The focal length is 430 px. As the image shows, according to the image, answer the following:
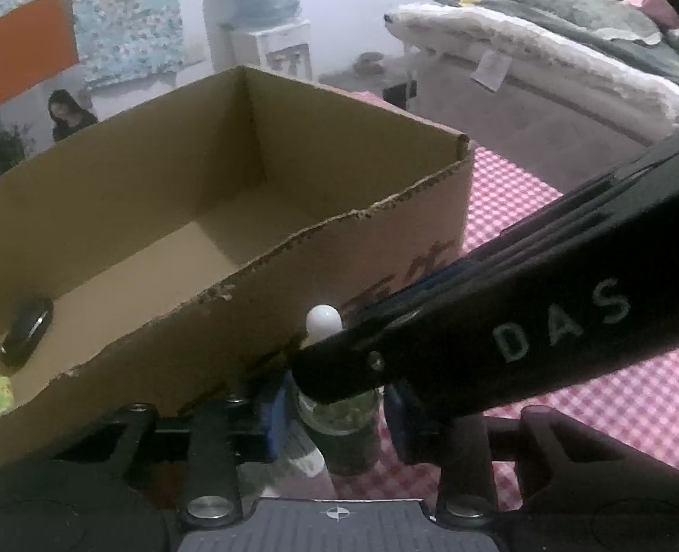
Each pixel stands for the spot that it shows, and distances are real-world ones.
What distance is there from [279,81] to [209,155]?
10.2 cm

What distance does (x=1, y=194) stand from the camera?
0.239 metres

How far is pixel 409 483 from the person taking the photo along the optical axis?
17.4cm

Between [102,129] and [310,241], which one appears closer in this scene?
[310,241]

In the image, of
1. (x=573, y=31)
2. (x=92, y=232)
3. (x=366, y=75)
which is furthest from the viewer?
(x=366, y=75)

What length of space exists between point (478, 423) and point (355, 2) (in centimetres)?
215.2

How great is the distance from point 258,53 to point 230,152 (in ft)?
4.606

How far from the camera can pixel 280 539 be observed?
0.175 feet

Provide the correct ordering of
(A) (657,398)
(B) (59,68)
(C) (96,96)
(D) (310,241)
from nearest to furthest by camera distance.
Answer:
1. (D) (310,241)
2. (A) (657,398)
3. (B) (59,68)
4. (C) (96,96)

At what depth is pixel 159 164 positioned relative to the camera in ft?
1.013

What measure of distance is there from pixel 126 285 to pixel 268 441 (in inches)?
9.74

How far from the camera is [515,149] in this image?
23.71 inches

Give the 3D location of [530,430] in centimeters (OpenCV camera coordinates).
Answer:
(4.0, 3.2, 8.1)

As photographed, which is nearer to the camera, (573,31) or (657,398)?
(657,398)

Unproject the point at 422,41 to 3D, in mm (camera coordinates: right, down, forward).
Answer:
(137, -388, 643)

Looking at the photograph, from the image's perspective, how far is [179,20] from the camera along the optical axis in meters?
1.441

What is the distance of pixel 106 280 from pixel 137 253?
1.42 inches

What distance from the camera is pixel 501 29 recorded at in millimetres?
511

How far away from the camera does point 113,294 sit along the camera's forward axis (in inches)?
11.50

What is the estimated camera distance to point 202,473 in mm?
71

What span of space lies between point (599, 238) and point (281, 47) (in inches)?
68.96

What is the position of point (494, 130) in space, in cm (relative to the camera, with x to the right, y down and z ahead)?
(24.0, -22.6, 62.3)

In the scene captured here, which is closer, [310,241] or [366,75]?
[310,241]
